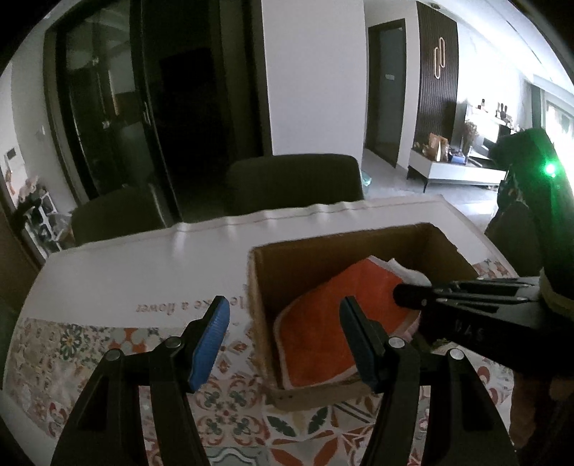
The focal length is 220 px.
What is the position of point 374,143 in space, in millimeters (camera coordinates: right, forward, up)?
(1446, 3075, 1613)

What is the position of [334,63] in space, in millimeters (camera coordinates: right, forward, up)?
(283, 918, 1028)

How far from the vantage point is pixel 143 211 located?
1.745ft

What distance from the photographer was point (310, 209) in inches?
21.41

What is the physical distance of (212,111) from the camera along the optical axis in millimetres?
1161

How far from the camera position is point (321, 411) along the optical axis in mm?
216

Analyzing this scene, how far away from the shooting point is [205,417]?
0.687 ft

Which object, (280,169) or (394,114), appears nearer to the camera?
(280,169)

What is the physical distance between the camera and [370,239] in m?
0.238

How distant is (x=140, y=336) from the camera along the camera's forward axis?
0.297m

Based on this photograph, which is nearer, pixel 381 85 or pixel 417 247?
pixel 417 247

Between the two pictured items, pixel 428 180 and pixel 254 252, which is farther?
pixel 428 180

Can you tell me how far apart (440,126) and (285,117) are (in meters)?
2.185

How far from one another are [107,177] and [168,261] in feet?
4.726

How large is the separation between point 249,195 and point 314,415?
501mm

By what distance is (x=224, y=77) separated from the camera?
1.027 meters

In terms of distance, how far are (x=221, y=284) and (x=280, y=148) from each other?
1080 millimetres

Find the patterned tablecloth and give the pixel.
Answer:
(90, 344)
